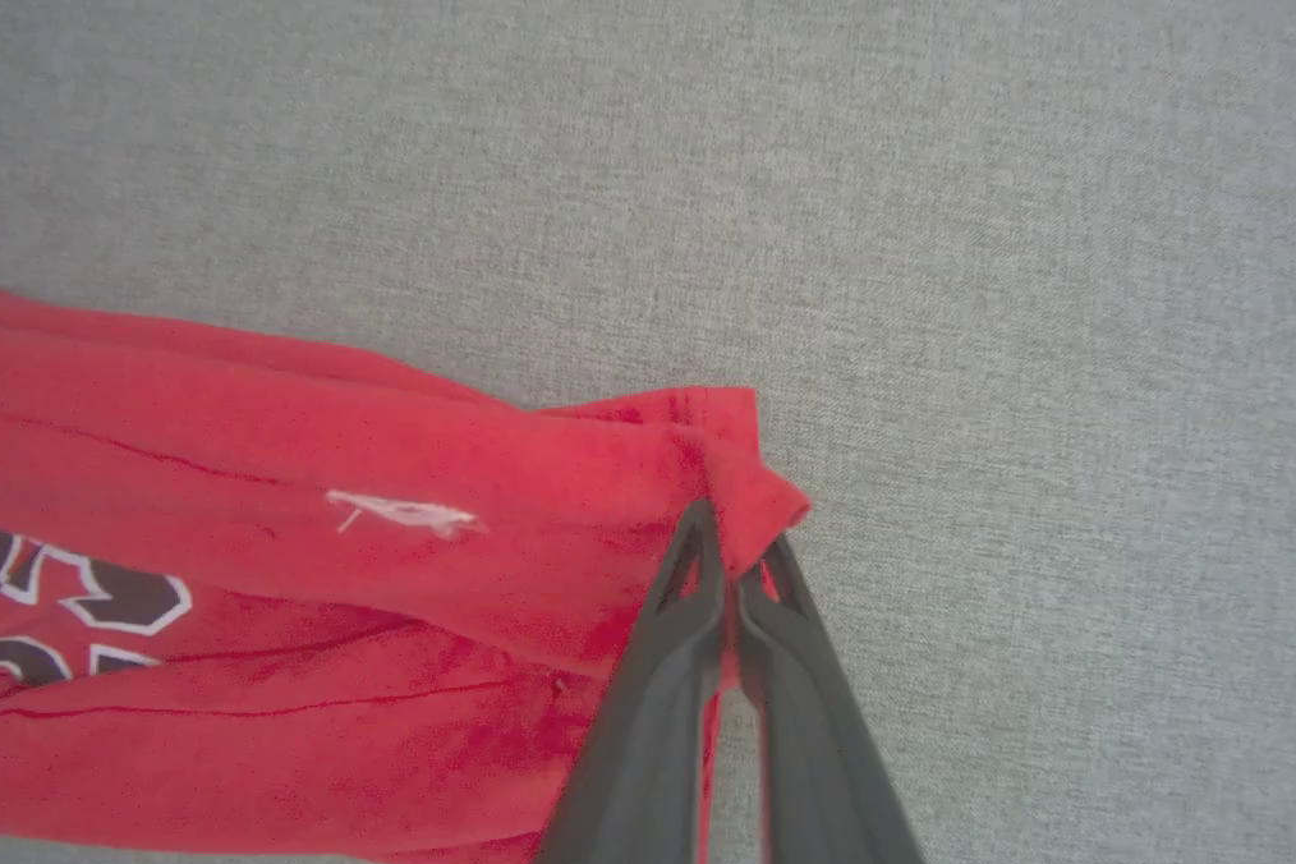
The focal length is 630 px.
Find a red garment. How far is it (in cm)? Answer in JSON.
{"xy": [400, 532], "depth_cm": 13.6}
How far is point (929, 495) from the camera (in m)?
0.159
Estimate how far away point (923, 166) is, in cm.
16.5
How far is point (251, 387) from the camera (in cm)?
13.2
